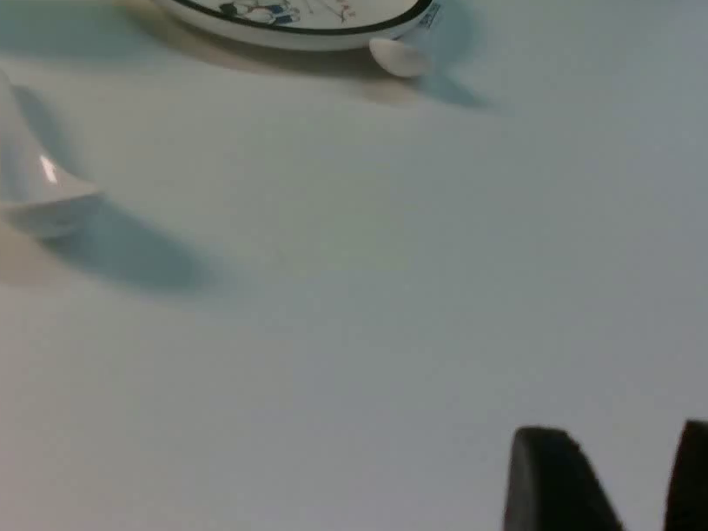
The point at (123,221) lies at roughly 312 mm from the camera.
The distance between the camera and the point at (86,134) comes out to 351 mm.
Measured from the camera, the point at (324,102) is 403 mm away.
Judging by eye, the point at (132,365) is 260 mm from the camera.
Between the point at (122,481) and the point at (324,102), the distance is 233 mm.
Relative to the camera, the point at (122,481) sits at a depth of 229 mm.
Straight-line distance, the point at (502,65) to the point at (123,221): 256 mm.
